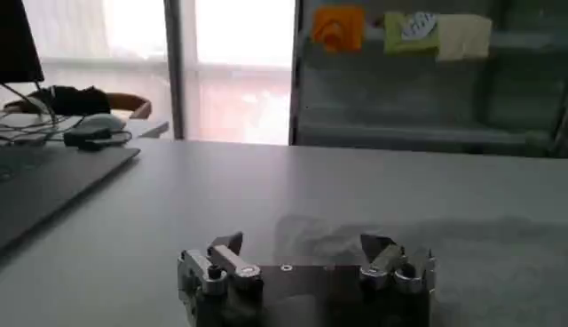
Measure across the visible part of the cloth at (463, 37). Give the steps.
Physical span: about 18.9 cm
Edge pixels: (438, 37), (490, 37)
Span in pixels = 490 - 438 = 52 px
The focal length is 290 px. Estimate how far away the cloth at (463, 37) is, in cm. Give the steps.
Distance = focal length * physical span / span in pixels = 290 * 18.9 / 52 = 105.4 cm
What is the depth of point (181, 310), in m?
0.201
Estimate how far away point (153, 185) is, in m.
0.402
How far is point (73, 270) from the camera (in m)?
0.233
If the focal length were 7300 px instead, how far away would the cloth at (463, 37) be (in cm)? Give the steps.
Distance = focal length * physical span / span in pixels = 7300 * 18.9 / 52 = 2653.3 cm
